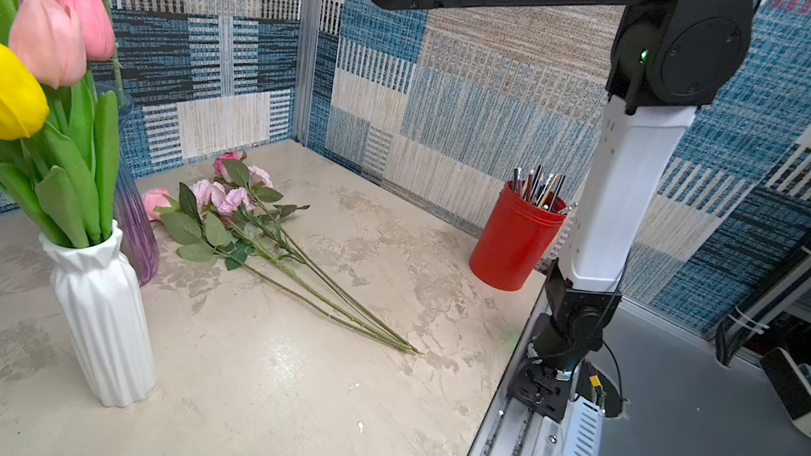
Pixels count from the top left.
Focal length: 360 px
Which of the white vase @ (94,276) and the red cup @ (520,231) is at the front, depth-wise? The white vase.
How much does the red cup @ (520,231) measure along its longest side? 0.150 metres.
